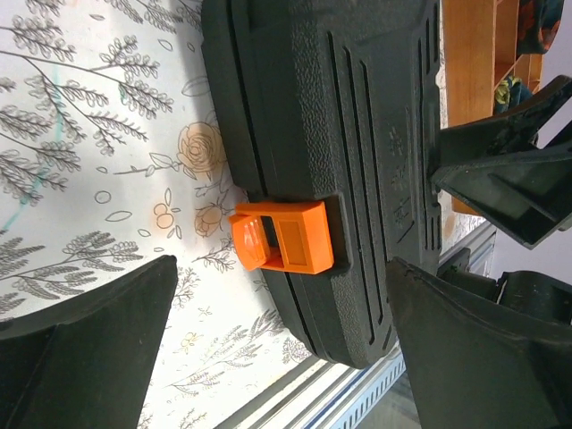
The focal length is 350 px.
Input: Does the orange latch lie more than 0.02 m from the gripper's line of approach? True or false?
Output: False
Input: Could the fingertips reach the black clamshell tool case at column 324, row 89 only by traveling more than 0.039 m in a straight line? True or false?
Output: True
